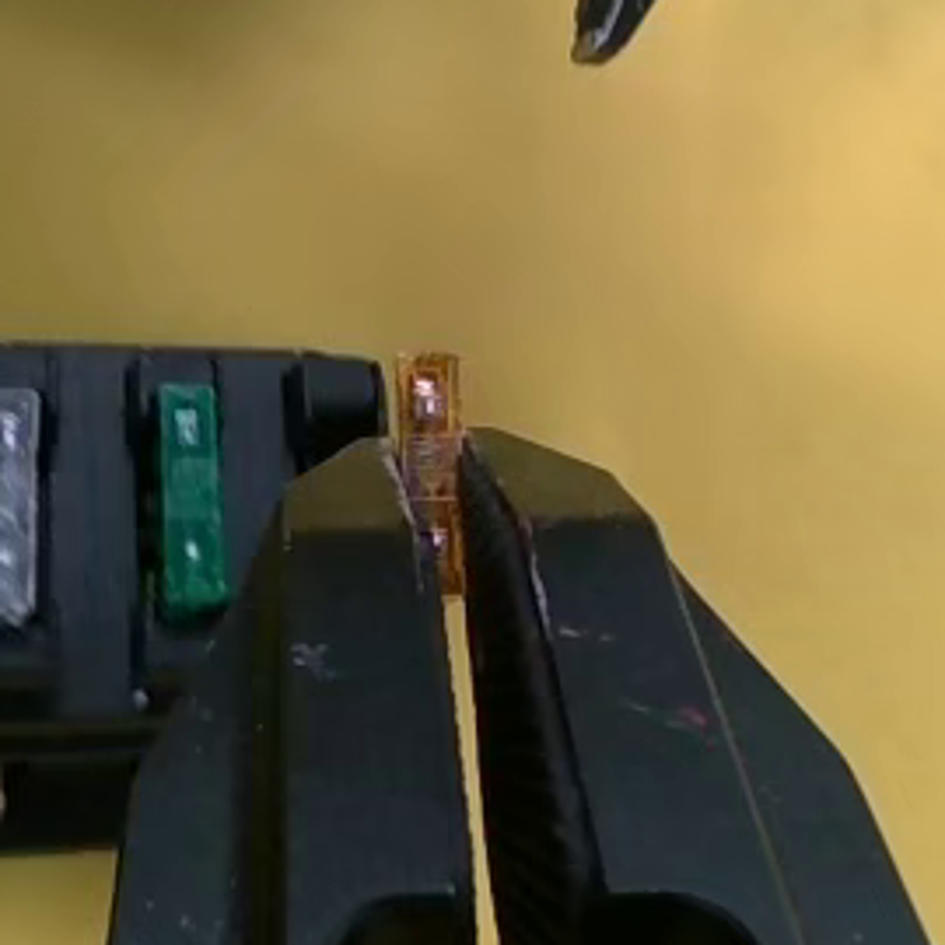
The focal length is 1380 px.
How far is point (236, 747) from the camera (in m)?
0.069
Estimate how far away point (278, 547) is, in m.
0.079
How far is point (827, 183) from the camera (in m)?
0.195
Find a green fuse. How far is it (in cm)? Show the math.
Position in the image: (194, 579)
Endpoints: (194, 386), (194, 617)
Size in the image = 617 - 386 = 231 px
Actual size: about 2.1 cm
Distance = focal length * actual size / size in the image = 1380 * 2.1 / 231 = 12.5 cm
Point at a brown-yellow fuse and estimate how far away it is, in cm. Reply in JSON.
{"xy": [428, 411], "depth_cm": 11.3}
